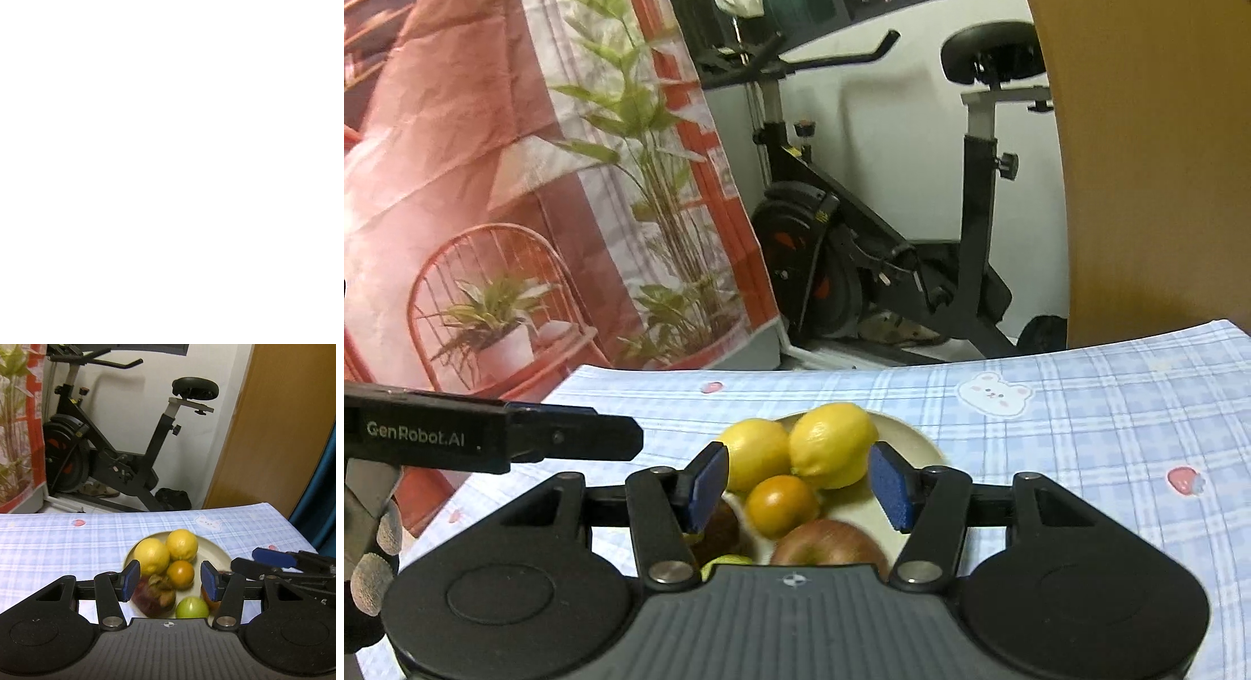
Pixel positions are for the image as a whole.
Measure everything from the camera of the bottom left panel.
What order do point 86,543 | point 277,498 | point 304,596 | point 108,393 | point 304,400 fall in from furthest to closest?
1. point 108,393
2. point 277,498
3. point 304,400
4. point 86,543
5. point 304,596

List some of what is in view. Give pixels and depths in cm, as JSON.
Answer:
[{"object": "small orange fruit", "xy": [181, 574], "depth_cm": 26.0}, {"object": "mangosteen", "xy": [156, 596], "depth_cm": 21.2}, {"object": "pale round plate", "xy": [221, 554], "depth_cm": 33.1}, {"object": "small green fruit", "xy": [192, 607], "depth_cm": 21.6}]

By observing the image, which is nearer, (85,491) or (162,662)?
(162,662)

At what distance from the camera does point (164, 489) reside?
49.97 inches

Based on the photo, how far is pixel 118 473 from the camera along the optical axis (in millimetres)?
996

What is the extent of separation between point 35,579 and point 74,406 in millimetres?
892

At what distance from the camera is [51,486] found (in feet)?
3.44

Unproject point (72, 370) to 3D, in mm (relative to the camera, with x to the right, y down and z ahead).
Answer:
(-481, -716, 686)

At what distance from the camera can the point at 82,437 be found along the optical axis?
87.5cm

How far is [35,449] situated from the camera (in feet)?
2.50

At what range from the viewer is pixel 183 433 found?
3.578 ft

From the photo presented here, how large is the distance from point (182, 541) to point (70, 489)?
1.02 metres

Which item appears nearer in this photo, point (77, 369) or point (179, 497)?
point (77, 369)

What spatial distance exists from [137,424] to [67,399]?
459mm

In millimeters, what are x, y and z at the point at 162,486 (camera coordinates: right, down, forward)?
(-36, -171, 1306)

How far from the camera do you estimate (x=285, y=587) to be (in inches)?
2.93

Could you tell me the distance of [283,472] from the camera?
1.677 ft

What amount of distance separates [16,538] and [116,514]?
22.8cm
